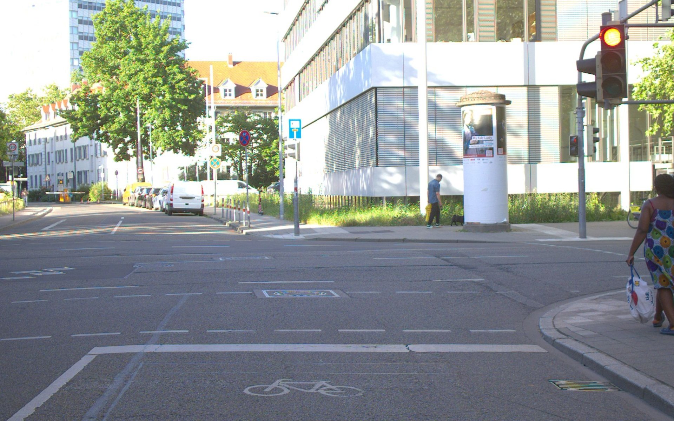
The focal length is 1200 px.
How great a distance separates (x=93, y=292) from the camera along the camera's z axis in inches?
694

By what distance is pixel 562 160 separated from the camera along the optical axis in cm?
4779

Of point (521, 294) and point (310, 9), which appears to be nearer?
point (521, 294)

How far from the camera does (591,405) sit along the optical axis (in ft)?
28.7

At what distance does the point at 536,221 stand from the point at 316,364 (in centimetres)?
3020

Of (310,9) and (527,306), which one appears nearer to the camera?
(527,306)

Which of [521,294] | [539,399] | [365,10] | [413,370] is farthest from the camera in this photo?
[365,10]

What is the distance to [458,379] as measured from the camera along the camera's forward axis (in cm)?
989

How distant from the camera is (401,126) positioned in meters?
47.1

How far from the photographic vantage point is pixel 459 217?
40036 mm

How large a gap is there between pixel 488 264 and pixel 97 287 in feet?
24.7

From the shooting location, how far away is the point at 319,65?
74142mm

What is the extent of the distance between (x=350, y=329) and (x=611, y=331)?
2.75m

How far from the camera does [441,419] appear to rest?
814 cm

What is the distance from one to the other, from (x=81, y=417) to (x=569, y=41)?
41.8 m

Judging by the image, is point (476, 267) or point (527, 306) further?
point (476, 267)

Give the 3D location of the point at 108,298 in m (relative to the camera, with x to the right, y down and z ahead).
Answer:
(-3.13, 1.27, 16.65)

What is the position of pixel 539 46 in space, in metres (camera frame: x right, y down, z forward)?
(8.07, -6.29, 47.53)

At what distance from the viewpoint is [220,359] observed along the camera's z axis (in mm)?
10739

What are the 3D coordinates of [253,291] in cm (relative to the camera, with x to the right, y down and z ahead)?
(-116, 120, 1715)

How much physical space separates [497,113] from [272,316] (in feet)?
75.8

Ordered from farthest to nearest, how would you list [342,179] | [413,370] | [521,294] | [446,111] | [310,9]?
[310,9]
[342,179]
[446,111]
[521,294]
[413,370]

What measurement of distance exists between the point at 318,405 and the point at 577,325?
5380 millimetres
